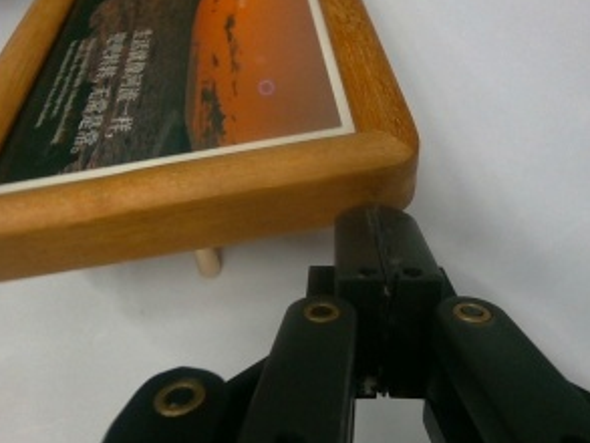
the surface at (377, 168) distance from viewpoint:
9.2 cm
the surface at (292, 290) distance from viewpoint:
14.9 cm
camera depth of the surface at (55, 63):
15.1 cm
sensor-to-surface at (45, 99) distance:
13.4 cm
measured depth of the surface at (89, 190):
10.5 cm
Euclidean distance the surface at (55, 63) to the surface at (152, 228):
8.2 cm
lens-to-surface at (244, 168) distance:
9.3 cm
